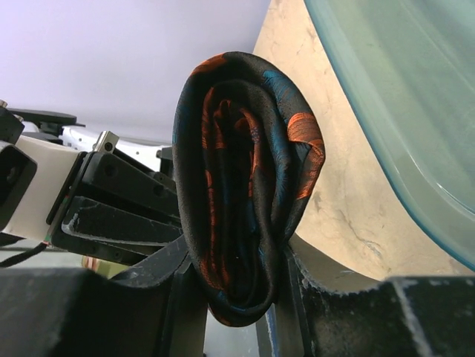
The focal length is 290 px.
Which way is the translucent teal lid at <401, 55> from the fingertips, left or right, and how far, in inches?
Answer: Probably 4.9 inches right.
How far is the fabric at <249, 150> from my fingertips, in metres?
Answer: Something like 0.055 metres.
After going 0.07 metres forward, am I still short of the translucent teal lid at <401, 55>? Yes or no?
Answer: Yes.
